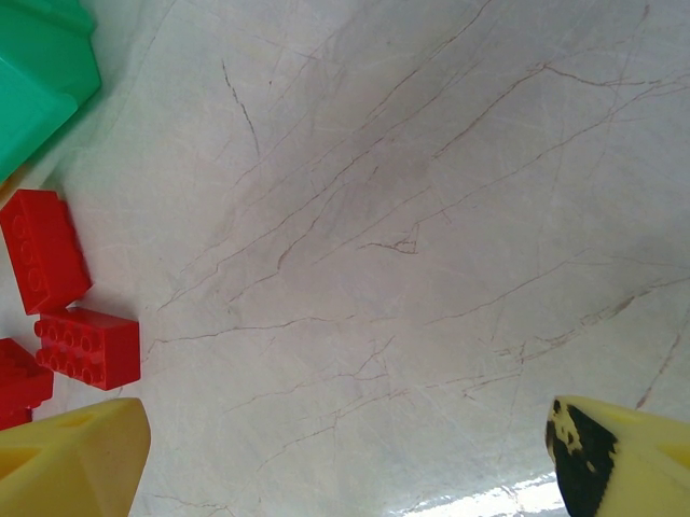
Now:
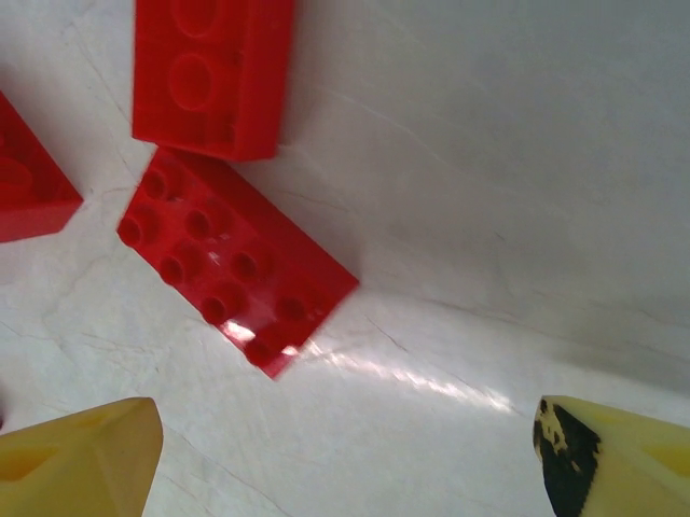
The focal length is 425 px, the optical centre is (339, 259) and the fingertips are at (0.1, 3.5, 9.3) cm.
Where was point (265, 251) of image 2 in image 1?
[92, 333]
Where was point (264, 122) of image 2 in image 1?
[68, 278]
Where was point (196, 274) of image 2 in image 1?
[77, 363]
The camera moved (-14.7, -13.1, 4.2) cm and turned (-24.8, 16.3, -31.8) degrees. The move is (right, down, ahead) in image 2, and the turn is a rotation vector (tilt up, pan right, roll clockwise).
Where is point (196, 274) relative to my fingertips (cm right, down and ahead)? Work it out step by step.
Match in image 1: (77, 363)
Lens distortion: small
Without the rotation = (77, 363) rotated by (24.8, -16.3, 31.8) degrees = (-123, -68)
Parallax in y = -68 - 274 = -342 px
Pixels from centre = -68 - 259 = -327 px
Depth = (focal length * move down - pixels from centre * move ahead) / parallax = (425 * (-13.1) - (-327) * 4.2) / (-342) = (-5567.5 - (-1373.4)) / (-342) = -4194.1 / (-342) = 12.3 cm
Right of the camera = (x - centre x) * depth / focal length = (196 - 339) * 12.3 / 425 = -4.1 cm
Down from the camera = (y - centre y) * depth / focal length = (274 - 259) * 12.3 / 425 = 0.4 cm
Offset = (right, down, depth) - fingertips = (-4.1, 0.4, 12.3) - (0.1, 3.5, 9.3) = (-4.2, -3.1, 3.0) cm
Between the fingers? no
